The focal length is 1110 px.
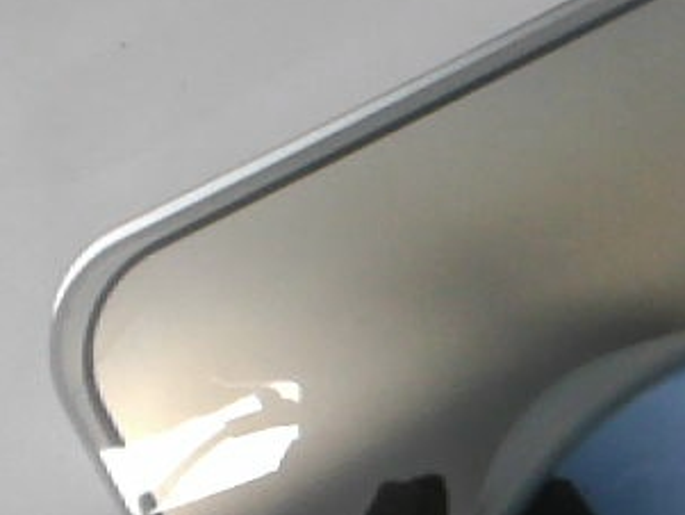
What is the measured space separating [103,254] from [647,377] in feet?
0.300

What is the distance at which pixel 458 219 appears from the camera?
0.186m

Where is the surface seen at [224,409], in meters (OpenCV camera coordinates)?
(-0.019, 0.025, 0.186)

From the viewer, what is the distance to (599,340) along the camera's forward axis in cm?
18.3

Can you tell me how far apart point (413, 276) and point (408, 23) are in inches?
2.53

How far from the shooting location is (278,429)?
0.606 ft

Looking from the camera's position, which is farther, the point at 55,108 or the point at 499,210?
the point at 55,108

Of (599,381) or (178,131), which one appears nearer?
(599,381)

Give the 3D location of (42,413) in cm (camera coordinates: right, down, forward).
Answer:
(-5.7, 3.0, 22.2)

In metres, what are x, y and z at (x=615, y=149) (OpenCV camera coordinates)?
(0.046, -0.018, 0.185)

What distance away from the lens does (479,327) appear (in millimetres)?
184

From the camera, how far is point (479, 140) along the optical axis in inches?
7.35

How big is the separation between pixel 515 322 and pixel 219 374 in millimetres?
49

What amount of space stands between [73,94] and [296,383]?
8.0cm

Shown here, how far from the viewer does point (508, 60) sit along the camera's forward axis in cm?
18.9

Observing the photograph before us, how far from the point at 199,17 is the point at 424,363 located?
8.8cm

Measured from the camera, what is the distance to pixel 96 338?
0.188 metres

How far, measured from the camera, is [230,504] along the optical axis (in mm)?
185

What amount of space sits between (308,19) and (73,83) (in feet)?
0.154

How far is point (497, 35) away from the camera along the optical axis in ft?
0.733

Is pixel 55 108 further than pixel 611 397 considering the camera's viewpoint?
Yes
